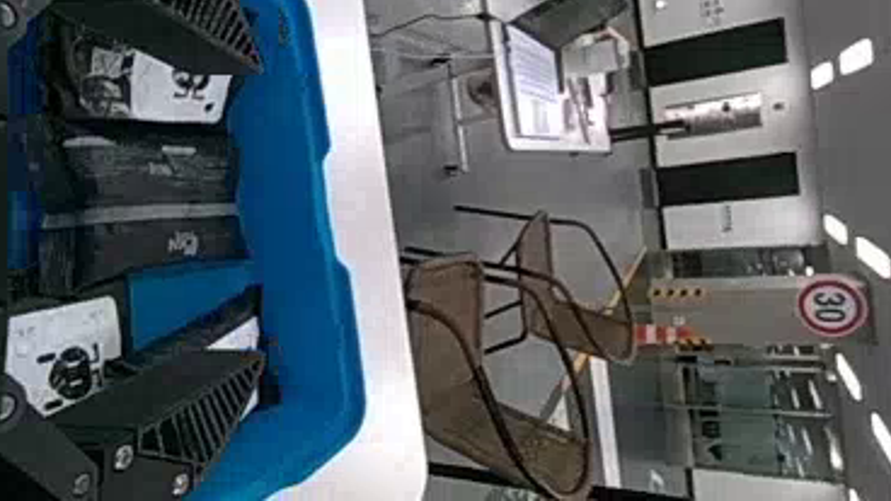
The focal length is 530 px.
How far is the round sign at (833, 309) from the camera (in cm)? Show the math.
Real size ≈ 44.3 cm
Endpoints: (815, 281), (848, 332)
Size in the image = √((848 − 815)² + (332 − 281)²) = 61 px
Distance = focal length × real size / size in the image = 530 × 44.3 / 61 = 384.9 cm
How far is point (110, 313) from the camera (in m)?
0.266
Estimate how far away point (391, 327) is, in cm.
56.0
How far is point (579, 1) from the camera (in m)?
1.162
